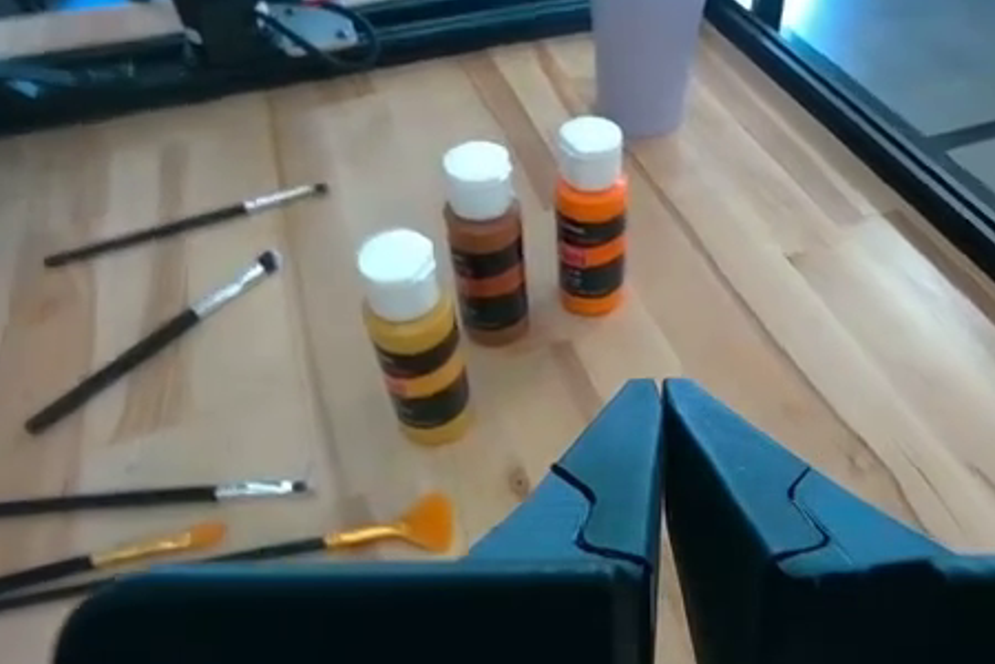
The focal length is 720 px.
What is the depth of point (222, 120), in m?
0.487
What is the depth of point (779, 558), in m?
0.061
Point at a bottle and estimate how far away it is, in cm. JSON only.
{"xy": [412, 319], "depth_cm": 26.0}
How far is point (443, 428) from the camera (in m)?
0.306
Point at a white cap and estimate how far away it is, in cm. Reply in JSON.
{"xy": [589, 136], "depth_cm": 30.7}
